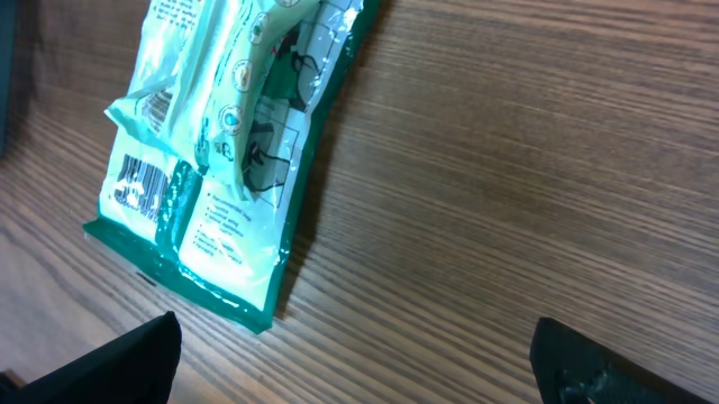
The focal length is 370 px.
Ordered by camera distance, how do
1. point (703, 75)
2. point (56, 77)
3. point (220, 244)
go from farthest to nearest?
point (56, 77), point (220, 244), point (703, 75)

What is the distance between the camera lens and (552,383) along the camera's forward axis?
0.09 m

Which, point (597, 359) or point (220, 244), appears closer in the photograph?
point (597, 359)

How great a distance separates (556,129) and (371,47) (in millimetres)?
89

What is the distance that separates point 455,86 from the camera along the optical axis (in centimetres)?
15.8

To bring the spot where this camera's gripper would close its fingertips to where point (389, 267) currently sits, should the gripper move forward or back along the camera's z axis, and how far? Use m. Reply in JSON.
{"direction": "forward", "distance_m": 0.081}

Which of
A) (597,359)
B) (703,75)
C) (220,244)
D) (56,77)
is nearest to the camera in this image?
(597,359)

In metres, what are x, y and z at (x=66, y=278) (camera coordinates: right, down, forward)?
(-0.220, 0.059, 0.275)

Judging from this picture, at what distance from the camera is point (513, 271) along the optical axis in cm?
15.4

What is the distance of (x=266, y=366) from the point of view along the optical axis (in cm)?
20.8

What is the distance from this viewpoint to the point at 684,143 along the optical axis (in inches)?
5.11

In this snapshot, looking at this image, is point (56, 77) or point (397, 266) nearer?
point (397, 266)

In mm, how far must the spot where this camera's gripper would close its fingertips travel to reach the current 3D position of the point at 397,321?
87

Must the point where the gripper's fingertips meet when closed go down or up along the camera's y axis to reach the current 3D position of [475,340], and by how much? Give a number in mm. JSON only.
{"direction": "down", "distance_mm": 28}

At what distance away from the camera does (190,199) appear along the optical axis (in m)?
0.20

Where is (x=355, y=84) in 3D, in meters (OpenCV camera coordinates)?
(0.000, -0.056, 0.175)

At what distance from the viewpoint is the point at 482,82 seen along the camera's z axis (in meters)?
0.15

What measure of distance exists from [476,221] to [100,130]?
251 mm

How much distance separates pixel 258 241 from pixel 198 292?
2.04 inches

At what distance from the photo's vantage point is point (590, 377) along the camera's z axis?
7.2 centimetres

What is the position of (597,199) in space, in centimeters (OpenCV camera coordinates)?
(9.4, -0.1, 14.1)

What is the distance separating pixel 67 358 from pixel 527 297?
334 mm

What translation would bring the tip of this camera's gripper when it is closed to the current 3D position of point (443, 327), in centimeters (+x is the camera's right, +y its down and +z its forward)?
(4.0, 2.3, 7.3)

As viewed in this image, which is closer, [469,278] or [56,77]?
[469,278]

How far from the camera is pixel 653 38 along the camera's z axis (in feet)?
0.43

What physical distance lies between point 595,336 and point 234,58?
183 millimetres

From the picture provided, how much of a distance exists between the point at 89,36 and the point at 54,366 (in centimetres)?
25.6
